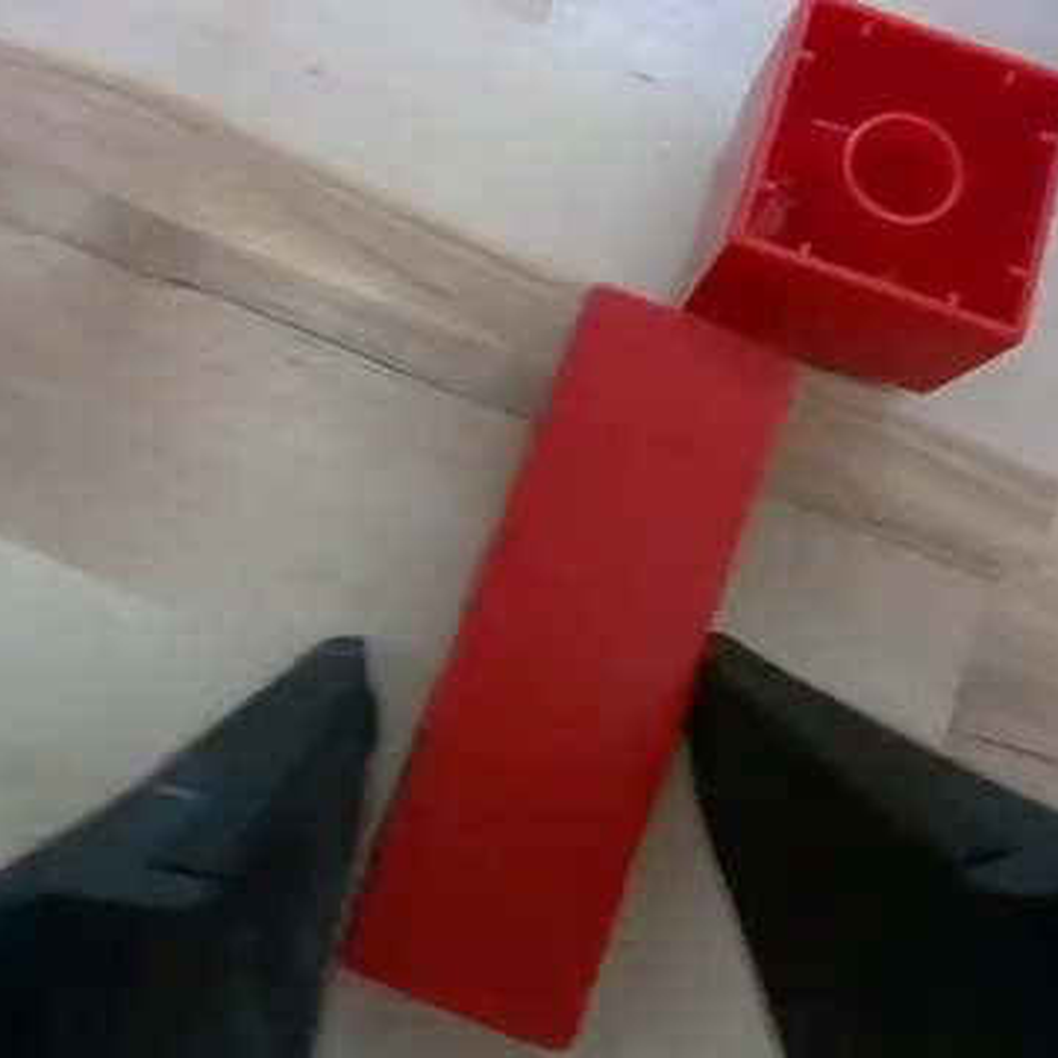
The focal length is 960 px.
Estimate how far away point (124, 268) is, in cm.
10.1
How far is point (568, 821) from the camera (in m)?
0.081
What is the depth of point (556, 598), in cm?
8.4
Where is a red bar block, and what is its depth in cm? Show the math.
Location: (565, 680)
Edges: (463, 628), (683, 702)
Apparent size = √((683 − 463)² + (702 − 628)²) = 232 px
Actual size ≈ 2.0 cm
Distance from the camera = focal length × actual size ÷ apparent size = 960 × 2.0 ÷ 232 = 8.3 cm
